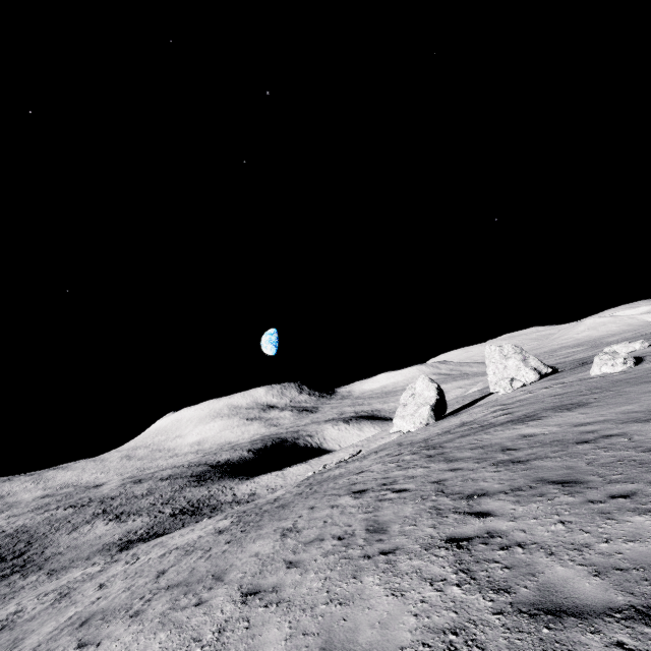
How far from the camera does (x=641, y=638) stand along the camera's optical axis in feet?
9.81

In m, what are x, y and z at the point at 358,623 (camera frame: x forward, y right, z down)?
(4.43, 0.45, 4.05)

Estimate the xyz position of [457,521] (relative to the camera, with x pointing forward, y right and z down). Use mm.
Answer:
(6492, 2627, 3905)

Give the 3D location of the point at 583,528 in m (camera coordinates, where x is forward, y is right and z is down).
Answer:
(4.92, 3.90, 3.07)

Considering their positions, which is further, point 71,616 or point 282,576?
point 71,616

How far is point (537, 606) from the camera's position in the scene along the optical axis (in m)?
3.72

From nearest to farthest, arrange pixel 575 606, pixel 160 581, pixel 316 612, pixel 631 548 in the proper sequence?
pixel 575 606
pixel 631 548
pixel 316 612
pixel 160 581

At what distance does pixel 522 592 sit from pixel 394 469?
396 inches

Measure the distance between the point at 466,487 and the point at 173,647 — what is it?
272 inches

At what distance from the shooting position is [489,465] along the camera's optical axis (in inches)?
379

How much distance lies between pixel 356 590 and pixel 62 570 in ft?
175

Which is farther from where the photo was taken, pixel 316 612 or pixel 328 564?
pixel 328 564

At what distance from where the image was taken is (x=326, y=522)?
372 inches

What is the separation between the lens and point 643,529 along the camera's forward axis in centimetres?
447

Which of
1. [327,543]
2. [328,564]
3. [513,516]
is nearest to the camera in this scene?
[513,516]

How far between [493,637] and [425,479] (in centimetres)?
709

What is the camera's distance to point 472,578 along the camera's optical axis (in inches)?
180

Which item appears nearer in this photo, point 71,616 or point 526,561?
point 526,561

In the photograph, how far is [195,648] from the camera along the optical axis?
521 centimetres

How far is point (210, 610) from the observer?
629 cm

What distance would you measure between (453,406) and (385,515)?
52464 mm

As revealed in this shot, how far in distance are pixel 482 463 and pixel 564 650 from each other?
7528 millimetres

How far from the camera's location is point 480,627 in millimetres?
3678
